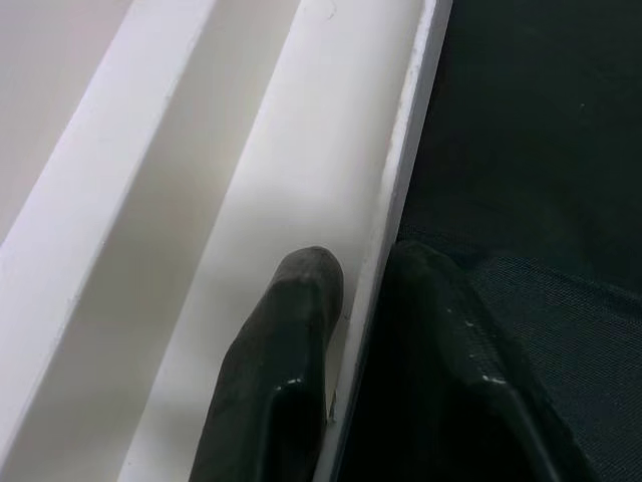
### In this picture, how far from the camera is the surface at [579, 337]? Use a full sentence.
From where the picture was taken, the surface at [579, 337] is about 101 millimetres away.

### For this image, is the camera closer to the surface at [190, 320] or not, when compared with the surface at [107, 92]? True or false?
true

### Please compute the straight-line distance between the surface at [475, 274] and the surface at [190, 320]. Use a full sentence.
The real-world distance between the surface at [475, 274] and the surface at [190, 320] is approximately 91 millimetres.

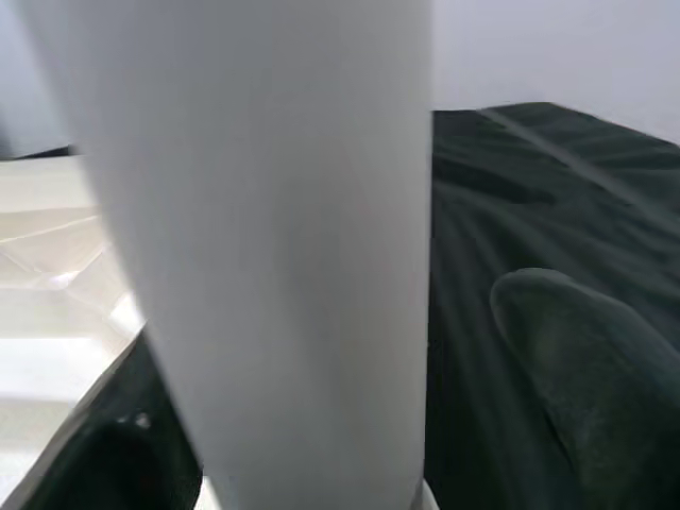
### In this picture, how far from the camera is the surface at [635, 278]? Use a full sentence.
From where the picture was taken, the surface at [635, 278] is about 215 millimetres away.

### For this image, is the camera closer to the surface at [329, 26] or not, when compared with the surface at [505, 303]? True or false?
true

### Please compute the straight-line distance between the surface at [284, 334] and the surface at [72, 431]. Use a full sentence.
The real-world distance between the surface at [284, 334] and the surface at [72, 431] is approximately 31 millimetres.

